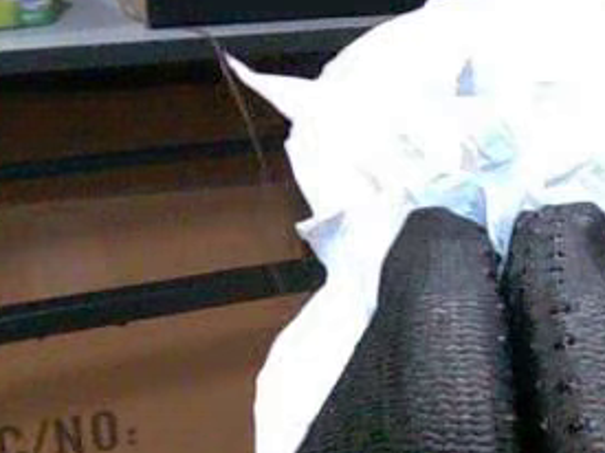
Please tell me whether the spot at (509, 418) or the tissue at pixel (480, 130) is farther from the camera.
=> the tissue at pixel (480, 130)
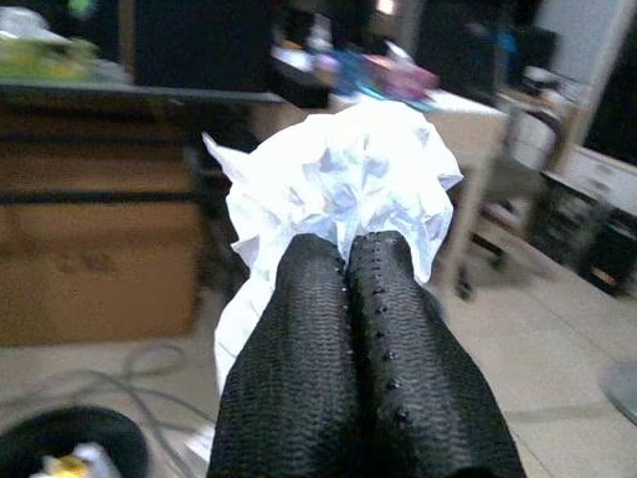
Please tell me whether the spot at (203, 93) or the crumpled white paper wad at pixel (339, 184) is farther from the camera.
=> the spot at (203, 93)
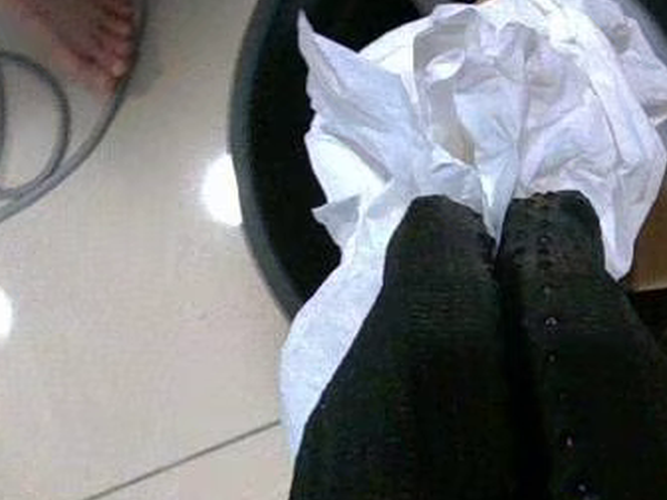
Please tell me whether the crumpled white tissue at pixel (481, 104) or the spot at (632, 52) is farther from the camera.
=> the spot at (632, 52)
